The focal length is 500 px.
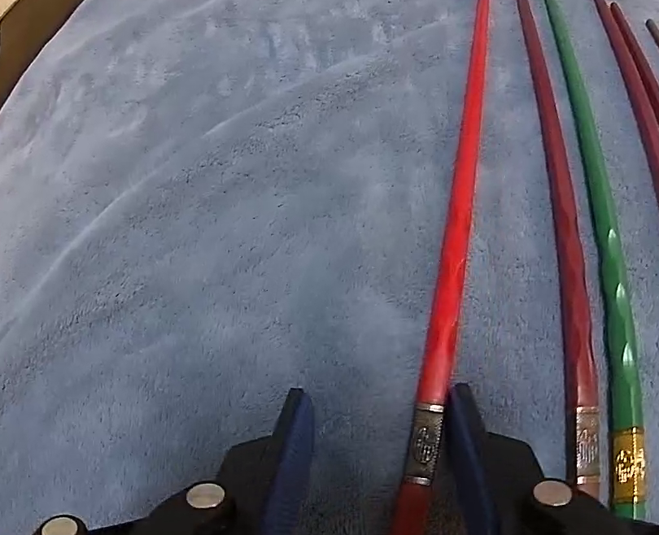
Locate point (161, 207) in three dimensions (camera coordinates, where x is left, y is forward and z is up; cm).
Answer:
(5.6, 15.9, 2.0)

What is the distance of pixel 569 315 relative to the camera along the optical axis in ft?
0.410

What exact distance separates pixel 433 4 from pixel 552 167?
0.333 feet

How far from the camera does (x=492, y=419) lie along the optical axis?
4.62 inches

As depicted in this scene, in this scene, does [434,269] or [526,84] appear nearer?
[434,269]

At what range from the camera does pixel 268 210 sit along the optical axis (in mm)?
153

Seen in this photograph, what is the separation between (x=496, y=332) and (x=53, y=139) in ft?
0.614

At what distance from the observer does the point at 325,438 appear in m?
0.120

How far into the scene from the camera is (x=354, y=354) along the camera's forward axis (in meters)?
0.130

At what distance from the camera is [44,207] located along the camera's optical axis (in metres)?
0.167

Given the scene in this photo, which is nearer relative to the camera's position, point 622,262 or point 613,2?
point 622,262

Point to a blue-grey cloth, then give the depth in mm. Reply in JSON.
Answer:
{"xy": [211, 148], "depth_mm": 168}

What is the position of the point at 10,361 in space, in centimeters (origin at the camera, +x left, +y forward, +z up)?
(10.6, 14.0, -3.0)

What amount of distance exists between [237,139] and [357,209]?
0.172ft

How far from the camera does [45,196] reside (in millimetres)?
170

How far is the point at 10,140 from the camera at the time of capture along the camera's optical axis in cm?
19.1

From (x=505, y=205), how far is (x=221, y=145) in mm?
97

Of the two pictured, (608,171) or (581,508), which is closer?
(581,508)
